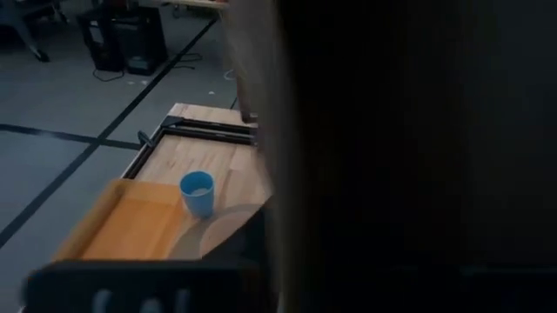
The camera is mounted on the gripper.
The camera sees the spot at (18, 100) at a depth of 243.8 centimeters.
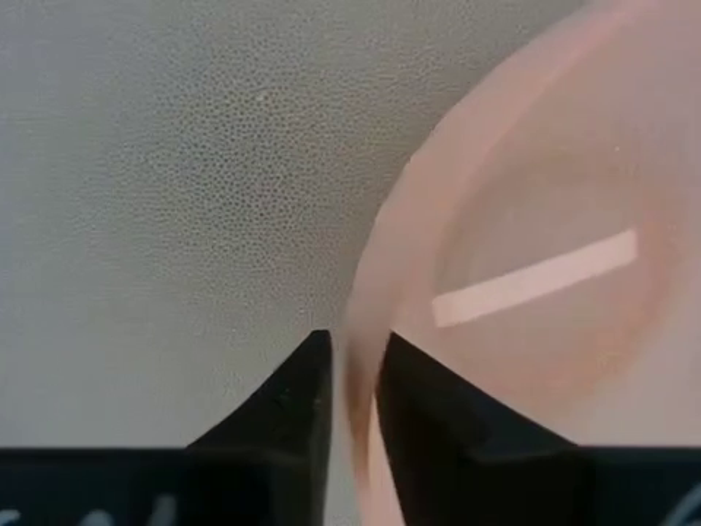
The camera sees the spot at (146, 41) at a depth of 11.2 centimeters.
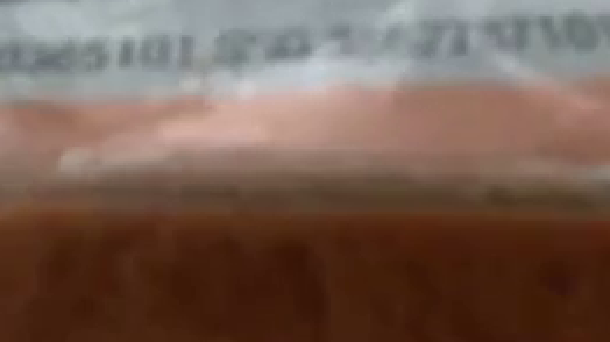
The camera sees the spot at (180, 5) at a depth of 5.8 centimeters.
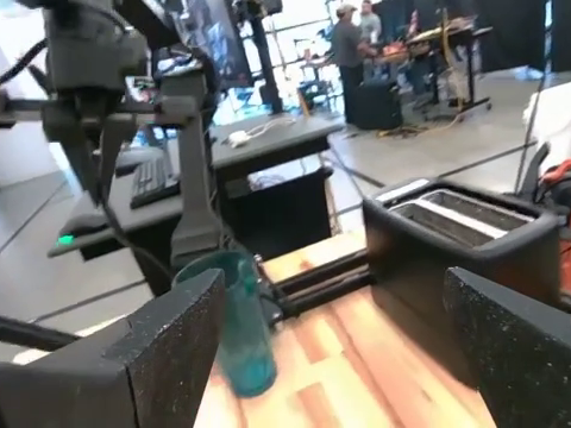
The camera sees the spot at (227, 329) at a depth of 42.5 centimeters.
